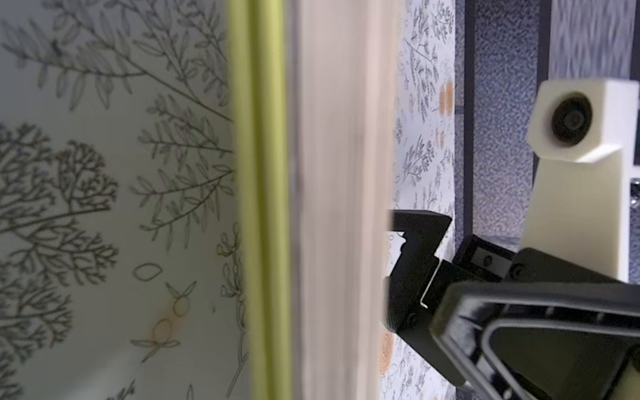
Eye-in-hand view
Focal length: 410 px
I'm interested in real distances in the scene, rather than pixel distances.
dist the point at (x=475, y=168) to the point at (x=594, y=183)? Tell me briefly.
Answer:
Looks like 0.421 m.
Estimate the camera's range to the point at (x=475, y=168). Tell me briefly.
Answer:
Depth: 0.582 m.
Say the depth of the point at (x=36, y=13). Answer in a sentence.
Answer:
That's 0.085 m.
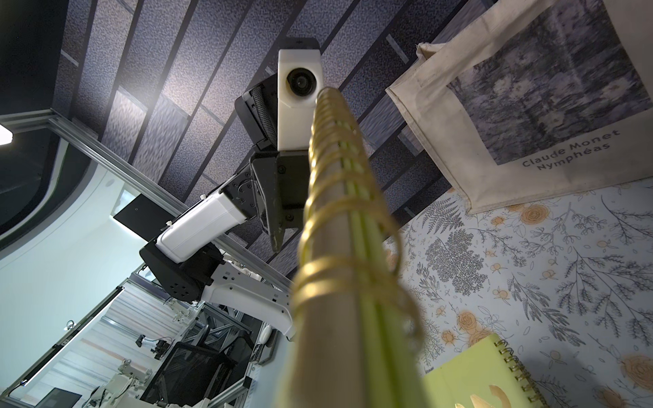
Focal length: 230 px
dist the point at (x=73, y=28) to the point at (x=452, y=117)? Tell me briefly.
Answer:
Looks like 0.867 m.
Estimate the camera's range to the point at (x=507, y=32). Tell me briefly.
Answer:
Depth: 0.281 m.
Say the depth of the point at (x=419, y=33). Answer in a sentence.
Answer:
That's 0.497 m.
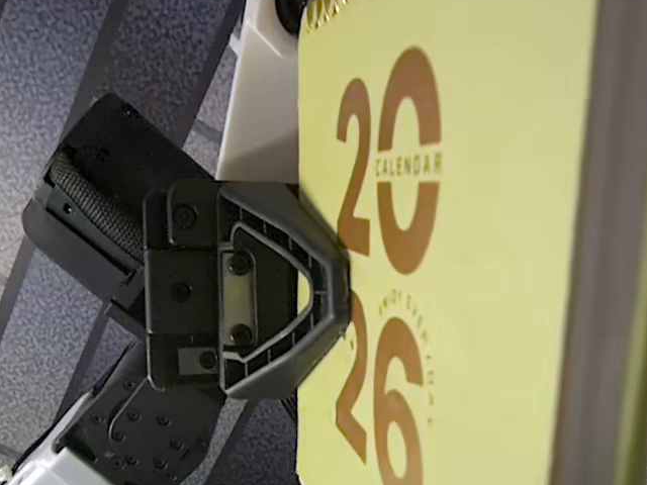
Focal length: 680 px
dist the point at (x=171, y=353) to the point at (x=241, y=269)? Tell me briefly.
Answer:
Looks like 0.035 m.
Estimate the camera's range to the point at (x=241, y=269). Tell me briefly.
Answer:
Depth: 0.228 m.
Say the depth of the point at (x=434, y=32). Answer in a sentence.
Answer:
That's 0.109 m.
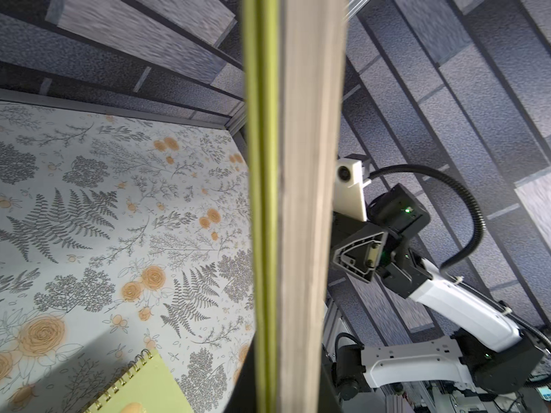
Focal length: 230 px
dist the point at (x=112, y=168) to the point at (x=491, y=192)? Tell me briefly.
Answer:
Looks like 0.914 m.
Estimate the camera's range to the point at (x=236, y=58). Tell me briefly.
Answer:
Depth: 0.634 m.
Say the depth of the point at (x=505, y=320). Answer in a sentence.
Answer:
That's 0.385 m.
